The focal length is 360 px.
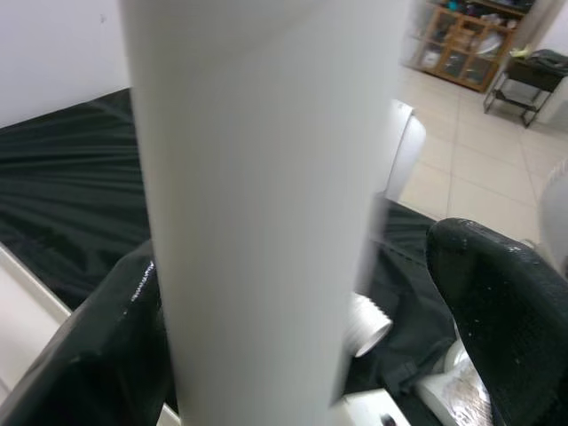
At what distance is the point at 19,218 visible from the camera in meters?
0.403

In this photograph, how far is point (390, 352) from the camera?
35.3 centimetres

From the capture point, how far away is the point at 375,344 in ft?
1.175

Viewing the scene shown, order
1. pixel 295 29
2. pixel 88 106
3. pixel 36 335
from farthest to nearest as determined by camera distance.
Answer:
pixel 88 106 → pixel 36 335 → pixel 295 29

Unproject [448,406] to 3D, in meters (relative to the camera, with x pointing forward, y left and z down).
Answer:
(0.303, -0.137, 0.164)

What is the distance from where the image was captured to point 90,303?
2.43 inches

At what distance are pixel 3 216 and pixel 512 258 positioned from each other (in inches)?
19.27

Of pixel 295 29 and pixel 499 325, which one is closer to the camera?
pixel 295 29

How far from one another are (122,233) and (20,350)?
0.156m

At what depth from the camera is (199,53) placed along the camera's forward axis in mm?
51

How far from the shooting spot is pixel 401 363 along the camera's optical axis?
1.135 ft

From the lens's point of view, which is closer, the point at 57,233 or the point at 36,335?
the point at 36,335

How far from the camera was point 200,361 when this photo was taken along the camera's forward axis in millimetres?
63

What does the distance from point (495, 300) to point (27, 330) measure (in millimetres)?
348

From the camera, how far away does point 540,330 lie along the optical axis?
2.37 inches

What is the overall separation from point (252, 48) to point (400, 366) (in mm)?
357

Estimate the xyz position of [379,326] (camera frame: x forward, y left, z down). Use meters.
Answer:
(0.328, -0.085, 0.103)

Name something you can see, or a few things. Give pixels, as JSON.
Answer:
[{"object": "leg", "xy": [258, 222]}]
